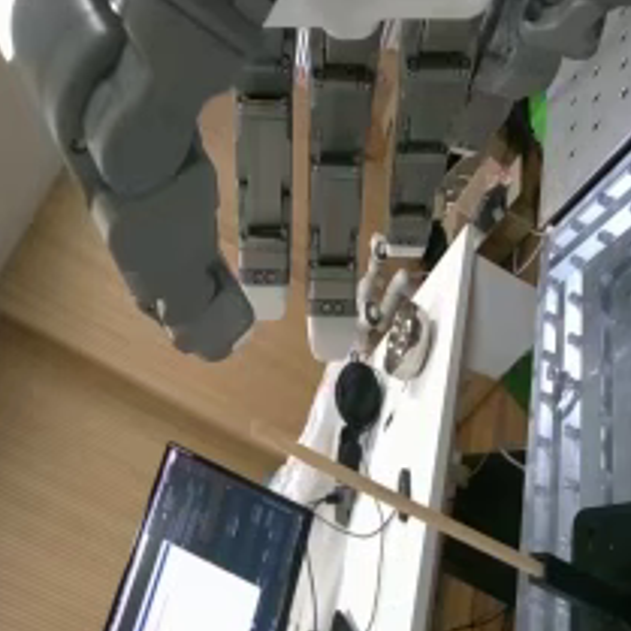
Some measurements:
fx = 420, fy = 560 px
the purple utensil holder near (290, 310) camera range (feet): not visible
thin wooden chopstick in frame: yes
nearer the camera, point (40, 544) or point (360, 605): point (360, 605)
